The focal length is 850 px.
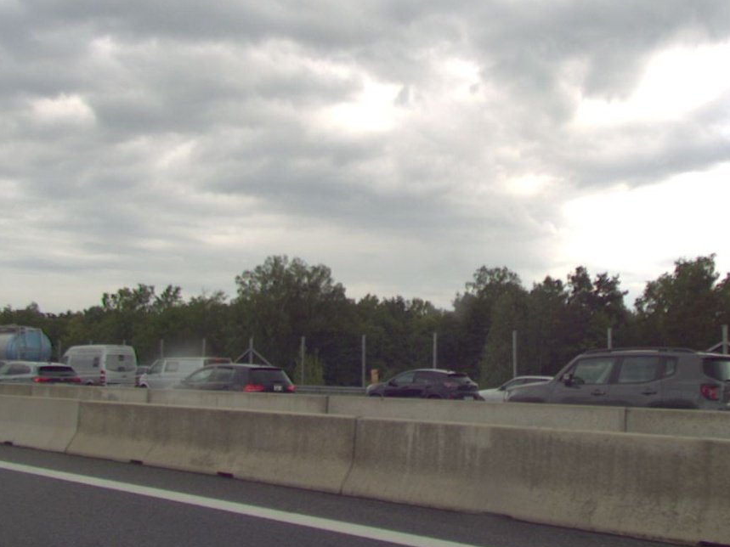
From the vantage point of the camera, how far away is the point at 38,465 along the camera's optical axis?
11.9 metres

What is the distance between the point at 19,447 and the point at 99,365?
28.6 metres

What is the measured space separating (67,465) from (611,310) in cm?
6744

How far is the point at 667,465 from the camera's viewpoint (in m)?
6.42

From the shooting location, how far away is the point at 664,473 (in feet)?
21.2

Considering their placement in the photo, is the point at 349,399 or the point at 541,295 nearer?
the point at 349,399

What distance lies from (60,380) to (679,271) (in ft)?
201

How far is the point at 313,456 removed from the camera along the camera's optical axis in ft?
30.3

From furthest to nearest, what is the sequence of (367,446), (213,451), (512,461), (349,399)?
(349,399) > (213,451) > (367,446) > (512,461)

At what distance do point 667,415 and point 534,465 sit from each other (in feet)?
14.3

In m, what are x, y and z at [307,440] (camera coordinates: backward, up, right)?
(-9.35, -1.80, -0.63)

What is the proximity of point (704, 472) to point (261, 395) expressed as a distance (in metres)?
14.7

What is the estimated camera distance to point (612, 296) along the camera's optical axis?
248 feet

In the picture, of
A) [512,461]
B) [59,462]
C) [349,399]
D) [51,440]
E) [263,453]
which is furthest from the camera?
[349,399]

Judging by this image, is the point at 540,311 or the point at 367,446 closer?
the point at 367,446

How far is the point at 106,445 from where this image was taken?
1224 centimetres

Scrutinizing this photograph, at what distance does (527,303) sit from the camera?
79.0 m

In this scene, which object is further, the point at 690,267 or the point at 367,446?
the point at 690,267

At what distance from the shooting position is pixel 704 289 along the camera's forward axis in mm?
67755

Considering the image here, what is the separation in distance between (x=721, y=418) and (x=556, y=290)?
65.1m

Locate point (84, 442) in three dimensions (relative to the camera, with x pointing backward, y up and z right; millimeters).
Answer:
(-12592, -2448, -4117)

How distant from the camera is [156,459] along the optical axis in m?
11.2

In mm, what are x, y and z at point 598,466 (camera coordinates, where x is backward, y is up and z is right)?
(-6850, -1554, 1944)
